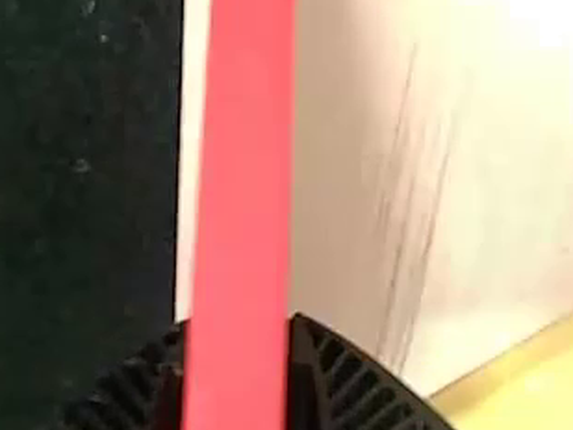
Tell me the distance from the viewpoint to the spot at column 23, row 334. Tell me briefly. 14.0 centimetres or so.
The spot at column 164, row 252 — depth? Answer in a sentence. The camera is 13.3 centimetres from the spot at column 164, row 252.
From the camera, how far is the spot at column 25, row 243? Answer in a sentence. That's 13.3 centimetres.
What's the range from the camera to the spot at column 351, row 154? Answer in a sentence. The depth is 12.4 centimetres.
what is distance between the spot at column 25, row 243 and the spot at column 23, row 334
Answer in a sentence. I get 1.7 centimetres.
Compute the depth of the spot at column 479, row 380 in camera coordinates. Tell me briefly. 13.8 centimetres from the camera.
What's the camera depth reading for the spot at column 390, row 238? Tell me briefly. Close to 12.9 centimetres.
